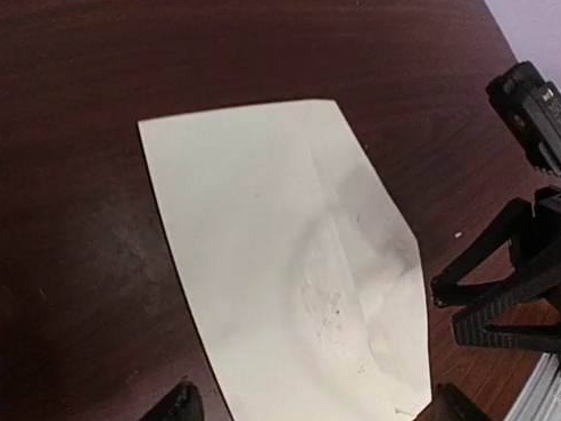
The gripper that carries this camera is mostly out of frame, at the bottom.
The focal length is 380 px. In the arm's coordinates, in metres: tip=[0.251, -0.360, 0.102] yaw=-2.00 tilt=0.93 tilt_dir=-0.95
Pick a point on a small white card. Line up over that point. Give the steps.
Small white card: at (294, 246)
Where the gripper would land: (208, 372)
Error right in the image: about 0.044 m
Error up in the image: about 0.069 m
Image right, in the arm's axes = (cos(yaw), sin(yaw)) = (cos(-2.00), sin(-2.00)) = (-0.416, -0.909)
Image up, in the arm's axes = (-sin(yaw), cos(yaw)) = (0.909, -0.416)
Move = error right * image right + error up * image up = 0.044 * (-0.416, -0.909) + 0.069 * (0.909, -0.416) = (0.044, -0.069) m
Goal = tip + move = (0.251, -0.360) + (0.044, -0.069) = (0.295, -0.429) m
Length of the move = sqrt(0.044^2 + (-0.069)^2) = 0.082 m
Lined up already (within 0.02 m)? 0.082 >= 0.02, so no
